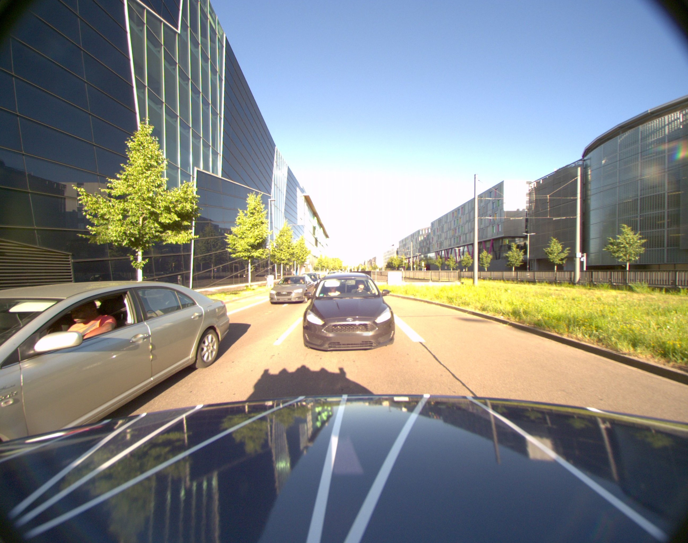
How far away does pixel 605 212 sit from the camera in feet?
137

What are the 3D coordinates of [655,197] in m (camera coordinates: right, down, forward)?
(45.37, -11.28, 35.32)

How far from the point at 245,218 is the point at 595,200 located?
59.4m

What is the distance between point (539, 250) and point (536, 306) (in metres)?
61.9

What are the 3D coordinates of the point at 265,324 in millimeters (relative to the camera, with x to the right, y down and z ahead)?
(-2594, 1630, 7856)

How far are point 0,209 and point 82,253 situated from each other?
287 cm

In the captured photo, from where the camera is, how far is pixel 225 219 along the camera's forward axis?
23.7 m

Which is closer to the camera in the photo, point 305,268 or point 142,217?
point 142,217

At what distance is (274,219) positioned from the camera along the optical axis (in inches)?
1561

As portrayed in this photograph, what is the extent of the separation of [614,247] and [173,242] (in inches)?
1809

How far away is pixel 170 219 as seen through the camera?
8.88m

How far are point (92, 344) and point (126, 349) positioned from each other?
0.39m

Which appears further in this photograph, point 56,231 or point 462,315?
point 56,231

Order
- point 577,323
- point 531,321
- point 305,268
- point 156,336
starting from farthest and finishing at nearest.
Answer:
point 305,268
point 531,321
point 577,323
point 156,336

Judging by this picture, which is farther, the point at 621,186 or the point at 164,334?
the point at 621,186

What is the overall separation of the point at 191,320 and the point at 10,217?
36.0 feet

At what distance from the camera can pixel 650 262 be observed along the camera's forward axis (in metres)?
35.9

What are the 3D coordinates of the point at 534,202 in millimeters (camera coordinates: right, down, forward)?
(45654, -17252, 58365)

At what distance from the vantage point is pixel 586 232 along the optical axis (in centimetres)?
4678

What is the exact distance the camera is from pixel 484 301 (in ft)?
36.2

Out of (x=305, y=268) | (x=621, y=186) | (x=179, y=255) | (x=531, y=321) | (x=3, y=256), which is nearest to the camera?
(x=531, y=321)

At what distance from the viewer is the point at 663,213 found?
114 ft

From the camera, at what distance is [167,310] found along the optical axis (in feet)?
11.0
